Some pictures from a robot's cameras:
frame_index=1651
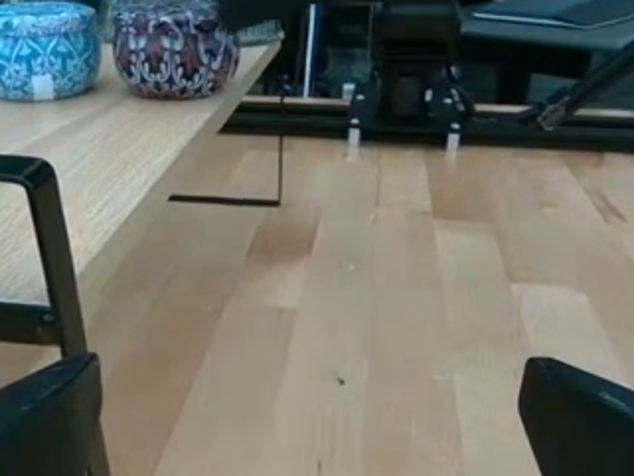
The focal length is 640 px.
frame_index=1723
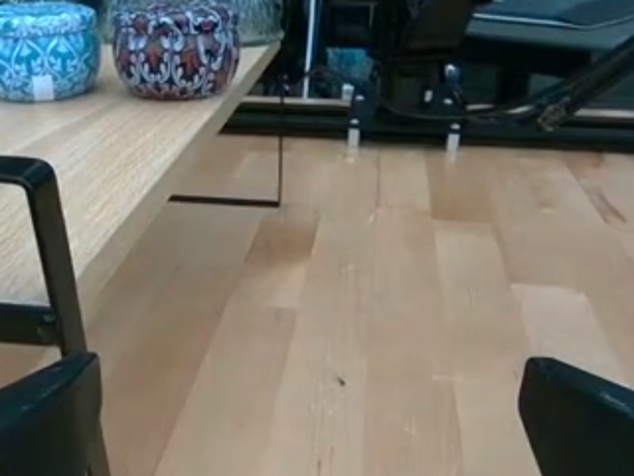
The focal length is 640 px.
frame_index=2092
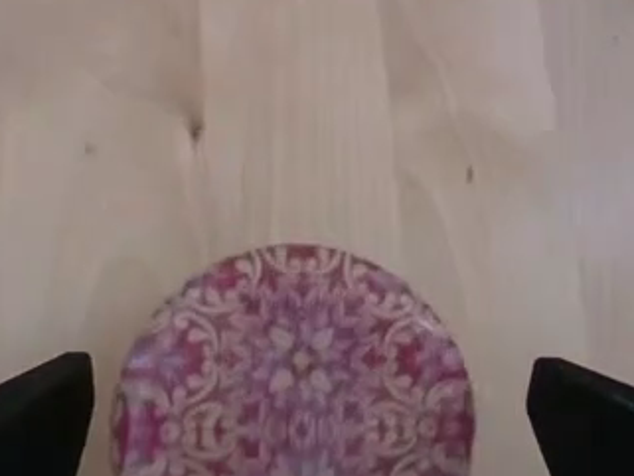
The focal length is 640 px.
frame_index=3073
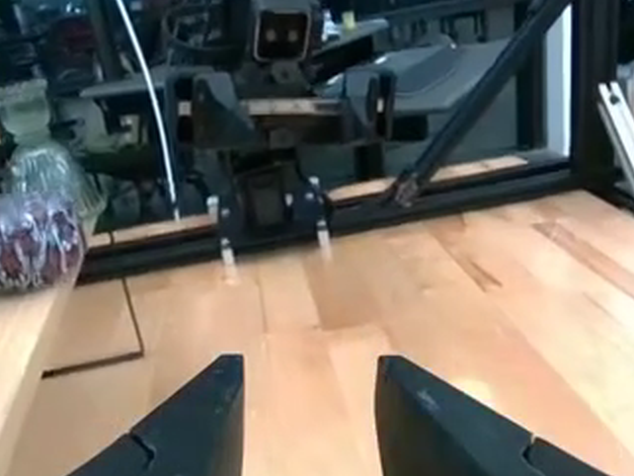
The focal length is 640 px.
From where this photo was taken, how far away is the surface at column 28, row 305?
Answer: Looks like 299 millimetres.
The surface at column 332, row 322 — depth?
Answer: Roughly 554 millimetres.
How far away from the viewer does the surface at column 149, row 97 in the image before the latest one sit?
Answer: 158 millimetres from the camera.
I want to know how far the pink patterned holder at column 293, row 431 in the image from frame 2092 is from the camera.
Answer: Close to 113 millimetres.
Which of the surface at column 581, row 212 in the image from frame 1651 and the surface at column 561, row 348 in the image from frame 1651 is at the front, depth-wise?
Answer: The surface at column 561, row 348 in the image from frame 1651, it seems.
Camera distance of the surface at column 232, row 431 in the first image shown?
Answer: 319 millimetres.
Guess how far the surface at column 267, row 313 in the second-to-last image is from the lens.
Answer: Roughly 117 millimetres.
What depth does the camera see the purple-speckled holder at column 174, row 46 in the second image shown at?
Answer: The purple-speckled holder at column 174, row 46 in the second image shown sits about 316 millimetres away.
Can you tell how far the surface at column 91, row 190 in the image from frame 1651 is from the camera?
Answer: 211 millimetres or so.
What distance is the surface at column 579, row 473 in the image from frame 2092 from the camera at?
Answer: 95 millimetres from the camera.
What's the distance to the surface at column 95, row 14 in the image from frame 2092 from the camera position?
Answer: The camera is 158 millimetres from the surface at column 95, row 14 in the image from frame 2092.
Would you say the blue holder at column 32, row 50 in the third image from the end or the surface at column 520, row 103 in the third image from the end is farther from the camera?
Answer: The surface at column 520, row 103 in the third image from the end lies farther out.
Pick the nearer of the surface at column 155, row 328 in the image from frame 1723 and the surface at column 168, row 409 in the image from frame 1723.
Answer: The surface at column 168, row 409 in the image from frame 1723 is in front.
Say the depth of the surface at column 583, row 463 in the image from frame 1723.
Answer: About 92 millimetres from the camera.
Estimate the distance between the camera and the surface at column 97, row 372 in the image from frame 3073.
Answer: The surface at column 97, row 372 in the image from frame 3073 sits about 527 millimetres away.
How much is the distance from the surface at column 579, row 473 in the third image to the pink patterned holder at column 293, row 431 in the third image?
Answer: About 46 millimetres apart.
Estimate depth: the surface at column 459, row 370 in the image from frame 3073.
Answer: I'd say 464 millimetres.
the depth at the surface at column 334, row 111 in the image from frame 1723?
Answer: Estimated at 778 millimetres.
